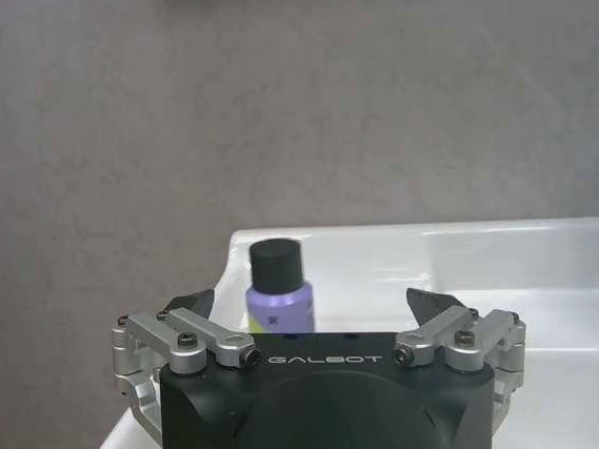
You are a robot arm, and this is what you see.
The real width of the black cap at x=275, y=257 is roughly 3 centimetres.
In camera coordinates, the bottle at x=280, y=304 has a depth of 25 centimetres.
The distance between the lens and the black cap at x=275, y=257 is 26 centimetres.
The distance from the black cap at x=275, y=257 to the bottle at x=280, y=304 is 3 centimetres.
